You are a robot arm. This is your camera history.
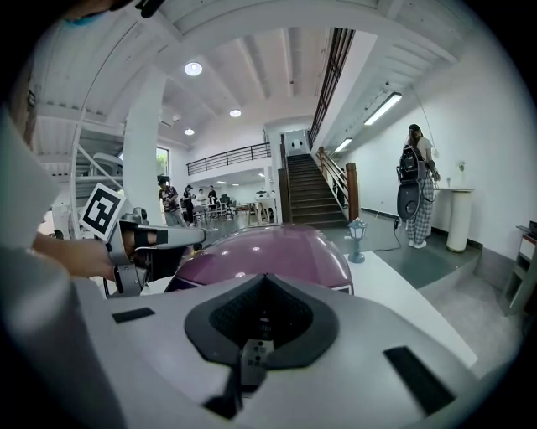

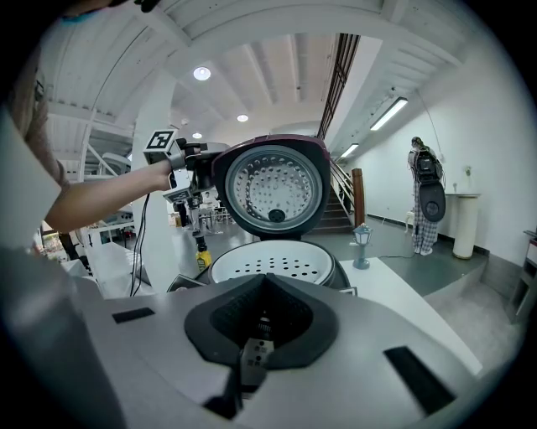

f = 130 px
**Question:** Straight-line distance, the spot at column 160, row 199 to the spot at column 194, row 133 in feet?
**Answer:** around 25.5 feet

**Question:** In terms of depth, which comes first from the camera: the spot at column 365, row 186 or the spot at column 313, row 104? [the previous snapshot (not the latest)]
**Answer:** the spot at column 365, row 186

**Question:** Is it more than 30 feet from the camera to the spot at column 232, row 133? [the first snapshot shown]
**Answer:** no

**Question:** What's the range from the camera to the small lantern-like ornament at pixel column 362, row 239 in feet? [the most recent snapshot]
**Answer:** around 1.4 feet

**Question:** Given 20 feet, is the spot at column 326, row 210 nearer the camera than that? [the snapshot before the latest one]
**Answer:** yes

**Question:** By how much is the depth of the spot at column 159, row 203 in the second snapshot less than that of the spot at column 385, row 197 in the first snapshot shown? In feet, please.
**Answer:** 5.5 feet

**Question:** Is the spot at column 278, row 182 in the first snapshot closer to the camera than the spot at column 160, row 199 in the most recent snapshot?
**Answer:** no

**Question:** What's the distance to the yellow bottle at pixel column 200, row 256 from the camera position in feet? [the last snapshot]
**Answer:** around 1.4 feet

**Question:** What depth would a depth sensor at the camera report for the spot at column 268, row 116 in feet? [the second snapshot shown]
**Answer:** around 20.2 feet

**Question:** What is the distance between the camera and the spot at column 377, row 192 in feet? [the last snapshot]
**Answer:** around 9.9 feet

